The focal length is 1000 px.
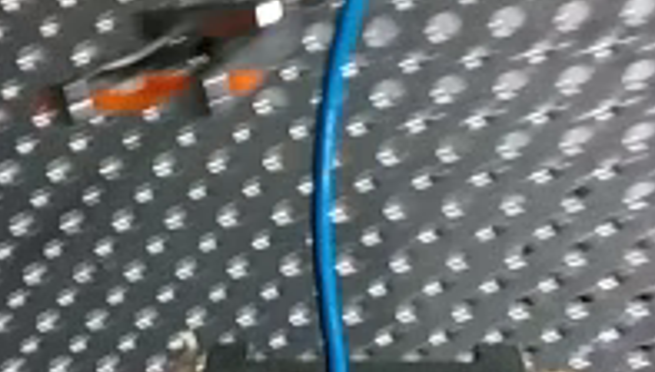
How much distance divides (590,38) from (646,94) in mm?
26

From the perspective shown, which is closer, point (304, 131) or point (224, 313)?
point (304, 131)

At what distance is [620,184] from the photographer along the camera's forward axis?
1.078 ft

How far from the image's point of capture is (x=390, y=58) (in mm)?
328

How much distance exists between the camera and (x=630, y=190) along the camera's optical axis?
0.33 metres

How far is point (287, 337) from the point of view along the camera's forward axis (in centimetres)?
36.9

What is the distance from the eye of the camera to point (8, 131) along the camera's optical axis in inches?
14.17

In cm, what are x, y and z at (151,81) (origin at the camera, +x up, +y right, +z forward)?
(1.8, -3.0, 17.4)

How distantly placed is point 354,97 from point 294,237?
5.5cm

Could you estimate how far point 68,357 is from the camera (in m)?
0.39

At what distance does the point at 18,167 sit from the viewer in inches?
14.40

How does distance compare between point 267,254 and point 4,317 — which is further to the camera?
point 4,317

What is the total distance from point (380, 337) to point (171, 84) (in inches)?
8.23

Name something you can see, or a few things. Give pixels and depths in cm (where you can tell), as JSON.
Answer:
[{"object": "blue cable", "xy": [327, 184]}, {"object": "orange insert", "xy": [131, 97], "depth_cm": 17.5}]

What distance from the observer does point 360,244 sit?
351 mm

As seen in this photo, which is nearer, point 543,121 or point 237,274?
point 543,121

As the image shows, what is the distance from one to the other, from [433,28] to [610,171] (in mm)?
75

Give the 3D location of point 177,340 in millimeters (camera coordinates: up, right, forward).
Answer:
(-59, -57, 378)
